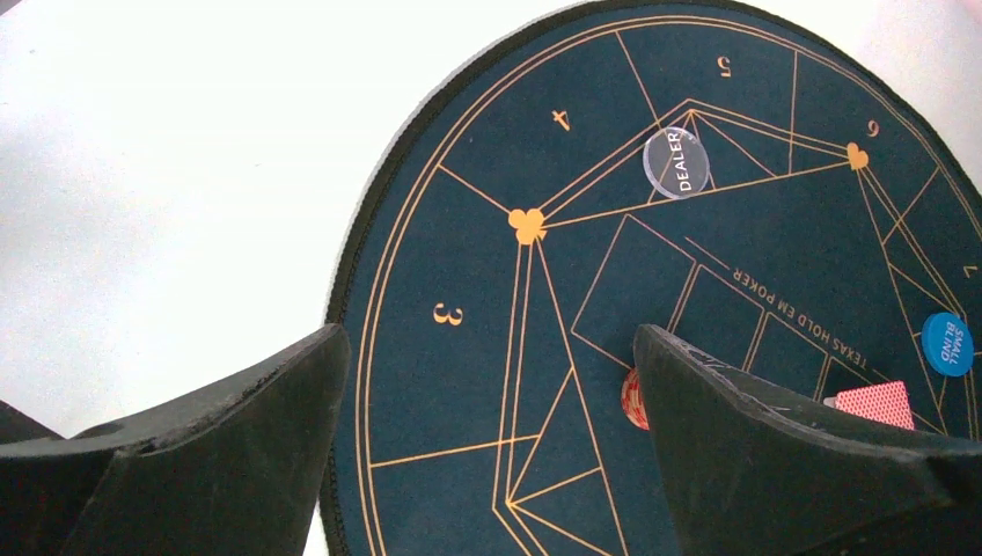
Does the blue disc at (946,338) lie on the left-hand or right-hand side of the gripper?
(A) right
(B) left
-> A
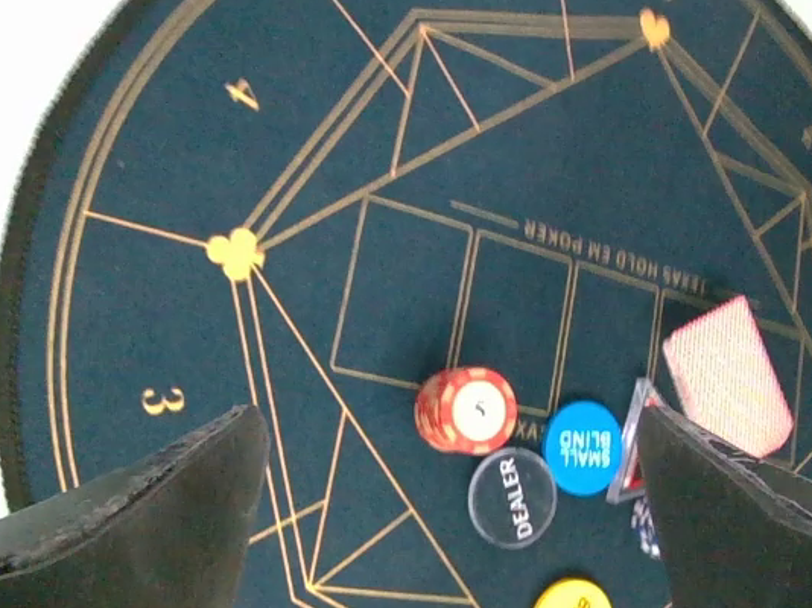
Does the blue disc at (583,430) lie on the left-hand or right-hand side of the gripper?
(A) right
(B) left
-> A
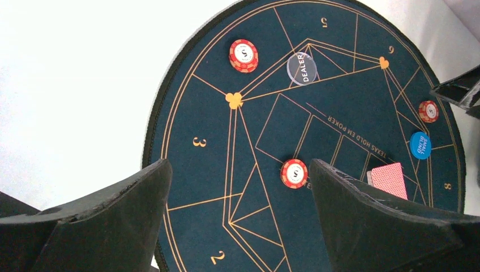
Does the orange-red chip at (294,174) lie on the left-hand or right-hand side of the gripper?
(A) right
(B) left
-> A
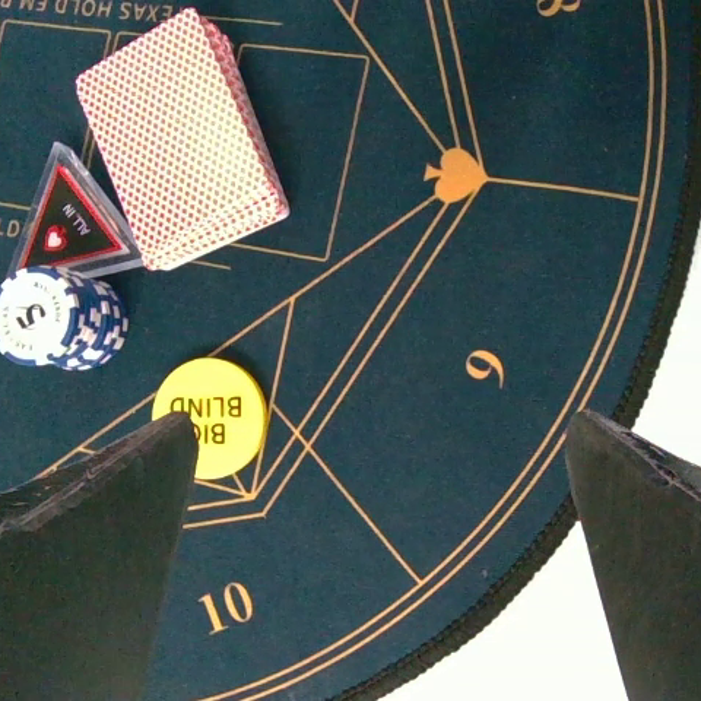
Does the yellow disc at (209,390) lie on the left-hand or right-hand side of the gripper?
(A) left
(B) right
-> A
